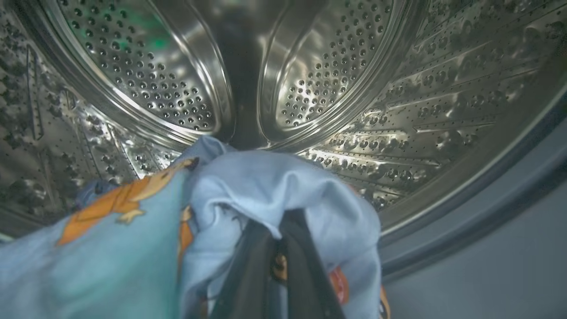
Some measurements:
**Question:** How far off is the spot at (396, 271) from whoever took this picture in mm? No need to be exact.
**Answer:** 132 mm

